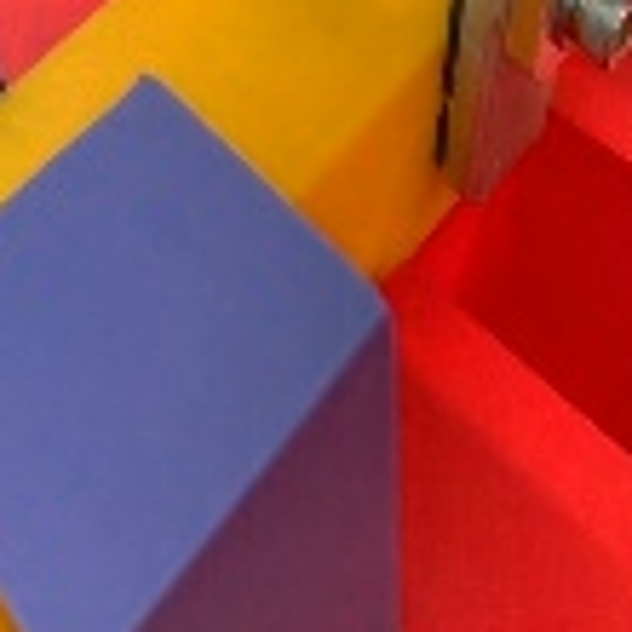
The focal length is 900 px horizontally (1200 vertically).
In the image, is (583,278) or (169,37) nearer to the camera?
(169,37)

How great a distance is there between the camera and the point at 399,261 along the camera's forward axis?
141mm

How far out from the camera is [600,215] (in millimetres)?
153

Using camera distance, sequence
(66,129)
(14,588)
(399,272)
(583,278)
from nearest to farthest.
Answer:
(14,588) → (66,129) → (399,272) → (583,278)

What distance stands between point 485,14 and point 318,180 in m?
0.026

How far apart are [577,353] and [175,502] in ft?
0.418

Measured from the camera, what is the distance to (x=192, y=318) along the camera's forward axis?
0.230 ft

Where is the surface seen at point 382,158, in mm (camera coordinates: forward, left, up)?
(120, -9, 16)

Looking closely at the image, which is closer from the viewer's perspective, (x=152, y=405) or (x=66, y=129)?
(x=152, y=405)

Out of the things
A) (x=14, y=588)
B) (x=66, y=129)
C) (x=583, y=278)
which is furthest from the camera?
(x=583, y=278)

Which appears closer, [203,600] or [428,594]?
[203,600]

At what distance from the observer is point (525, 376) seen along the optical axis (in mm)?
127

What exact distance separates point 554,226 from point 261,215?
0.101 metres

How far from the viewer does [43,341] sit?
7.1 centimetres

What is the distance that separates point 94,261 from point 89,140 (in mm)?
11

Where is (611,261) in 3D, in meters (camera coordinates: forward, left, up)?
(0.156, -0.052, 0.007)

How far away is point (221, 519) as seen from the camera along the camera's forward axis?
63 mm

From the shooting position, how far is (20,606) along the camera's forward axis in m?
0.061

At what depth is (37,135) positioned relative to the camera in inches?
4.46

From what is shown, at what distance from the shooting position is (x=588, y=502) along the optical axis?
11.8 cm

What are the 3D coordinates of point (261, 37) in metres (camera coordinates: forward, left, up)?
(0.118, 0.007, 0.028)

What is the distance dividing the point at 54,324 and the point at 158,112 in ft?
0.059
